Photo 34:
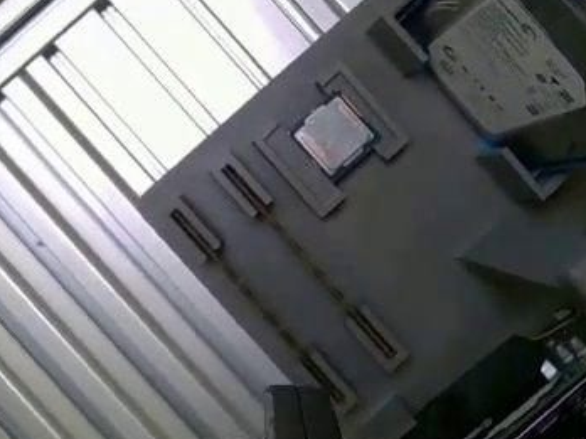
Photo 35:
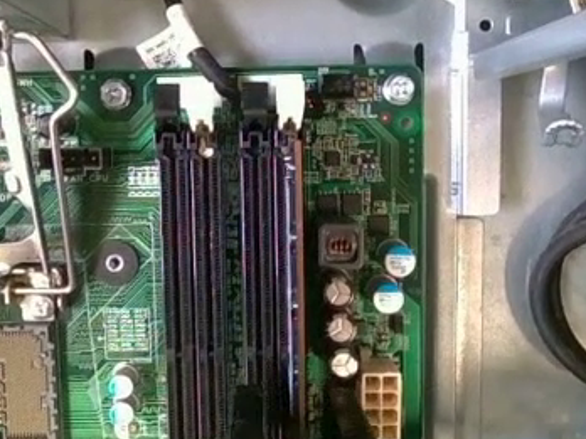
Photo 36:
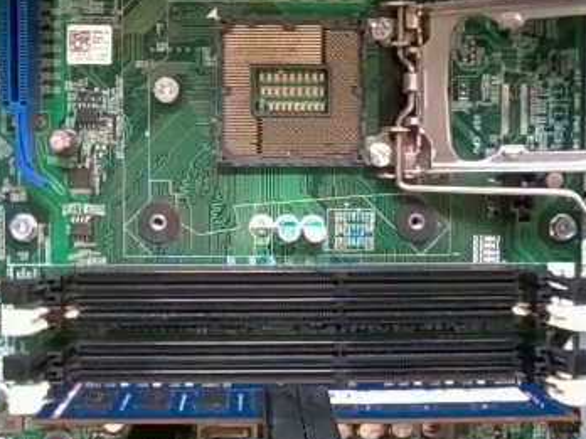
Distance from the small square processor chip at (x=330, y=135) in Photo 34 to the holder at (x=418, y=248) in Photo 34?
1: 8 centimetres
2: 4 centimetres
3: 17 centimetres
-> 1
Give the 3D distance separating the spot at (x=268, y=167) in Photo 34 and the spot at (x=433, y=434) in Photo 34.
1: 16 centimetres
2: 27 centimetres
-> 1
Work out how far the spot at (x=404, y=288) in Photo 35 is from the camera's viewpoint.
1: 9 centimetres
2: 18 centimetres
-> 2
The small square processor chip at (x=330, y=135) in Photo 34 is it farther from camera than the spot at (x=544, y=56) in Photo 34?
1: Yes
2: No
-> 1
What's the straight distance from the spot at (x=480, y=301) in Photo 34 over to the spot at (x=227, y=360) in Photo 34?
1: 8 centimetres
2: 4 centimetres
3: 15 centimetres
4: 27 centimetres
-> 3
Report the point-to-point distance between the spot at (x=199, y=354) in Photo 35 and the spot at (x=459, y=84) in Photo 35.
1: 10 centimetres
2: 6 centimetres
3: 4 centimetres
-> 1
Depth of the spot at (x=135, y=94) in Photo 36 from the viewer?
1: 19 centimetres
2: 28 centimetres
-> 1
